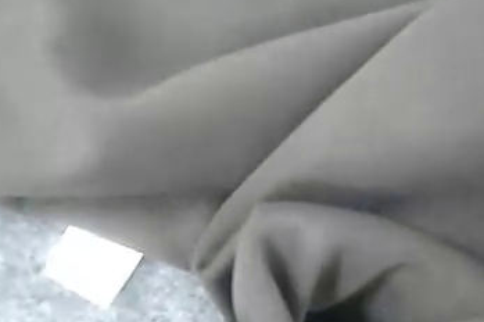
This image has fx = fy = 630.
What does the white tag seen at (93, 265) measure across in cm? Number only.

1.5

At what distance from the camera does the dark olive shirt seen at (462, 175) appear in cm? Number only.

11.9

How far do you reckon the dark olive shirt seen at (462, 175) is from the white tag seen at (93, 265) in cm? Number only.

7.3

